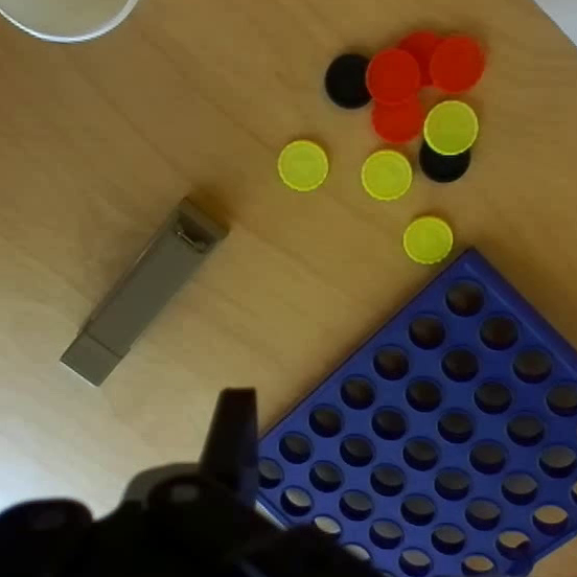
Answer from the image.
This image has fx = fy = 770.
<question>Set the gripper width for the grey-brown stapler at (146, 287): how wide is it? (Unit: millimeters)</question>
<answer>36 millimeters</answer>
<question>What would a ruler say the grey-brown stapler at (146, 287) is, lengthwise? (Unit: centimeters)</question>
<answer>13.8 centimeters</answer>
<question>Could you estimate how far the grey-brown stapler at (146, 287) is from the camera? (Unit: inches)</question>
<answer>19.9 inches</answer>
